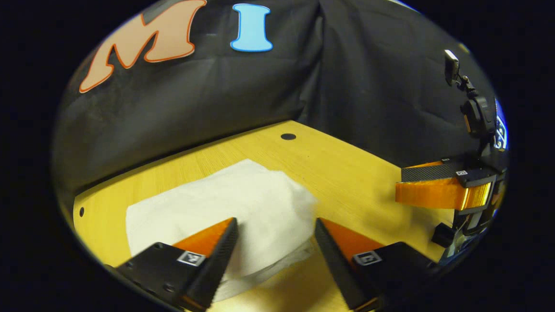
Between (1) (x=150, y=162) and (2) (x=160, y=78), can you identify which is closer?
(2) (x=160, y=78)

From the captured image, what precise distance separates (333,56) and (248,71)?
49.6cm

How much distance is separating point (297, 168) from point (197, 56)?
16.88 inches

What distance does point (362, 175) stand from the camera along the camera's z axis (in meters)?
0.35

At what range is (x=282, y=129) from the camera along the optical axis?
594mm

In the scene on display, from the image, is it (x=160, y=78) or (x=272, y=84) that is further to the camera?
(x=272, y=84)

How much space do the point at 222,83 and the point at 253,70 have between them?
12.0 centimetres

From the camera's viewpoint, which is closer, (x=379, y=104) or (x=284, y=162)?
(x=284, y=162)

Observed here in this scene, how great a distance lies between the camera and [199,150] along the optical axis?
0.45m

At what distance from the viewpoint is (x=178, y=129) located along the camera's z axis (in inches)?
14.48

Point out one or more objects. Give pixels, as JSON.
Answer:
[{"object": "trousers", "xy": [226, 207]}, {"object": "wooden table", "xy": [346, 174]}]

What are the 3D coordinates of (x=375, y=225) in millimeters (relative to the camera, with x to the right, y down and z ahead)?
(180, 145, 213)

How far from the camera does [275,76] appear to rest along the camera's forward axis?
48.9 centimetres

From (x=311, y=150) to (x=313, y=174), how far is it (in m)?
0.12

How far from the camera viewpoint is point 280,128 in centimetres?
59.8

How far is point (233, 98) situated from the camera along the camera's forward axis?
421mm

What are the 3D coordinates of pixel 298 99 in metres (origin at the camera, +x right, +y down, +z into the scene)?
(0.095, -0.292, 0.647)

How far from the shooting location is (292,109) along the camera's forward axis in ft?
2.12
